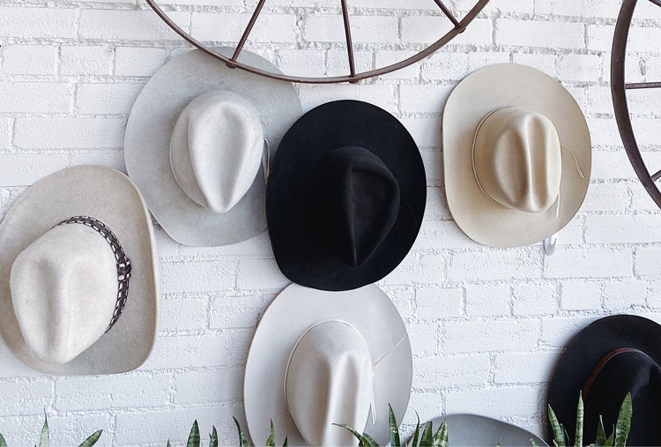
**What depth would a depth sensor at the camera report for point (x=55, y=218)? Give it in meters.**
1.32 m

**Tell me the distance between the pinched hat crown near (x=217, y=149) and the hat crown near (x=64, y=292). Give it in meters.**
0.34 m

**camera to the white wide brim hat near (x=159, y=133) distance pls
Give it in meters.**
1.35 m

**For this image, determine the depth of the pinched hat crown near (x=217, y=149). Give it in meters.**
1.25 m

